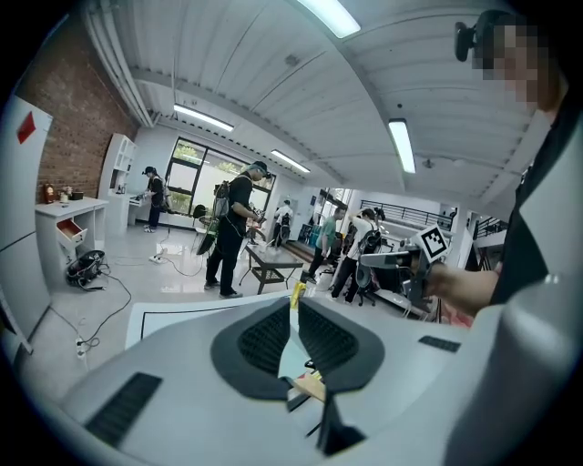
Looking through the camera, the spot at pixel (327, 167) is about 3.5 metres away.
Looking through the camera, the spot at pixel (322, 128) is about 2.1 metres away.
Looking through the camera, the spot at pixel (301, 187) is about 5.0 metres away.
Looking through the camera, the spot at pixel (398, 193) is about 3.0 metres away.
Looking through the camera, the spot at pixel (187, 221) is about 3.2 metres away.
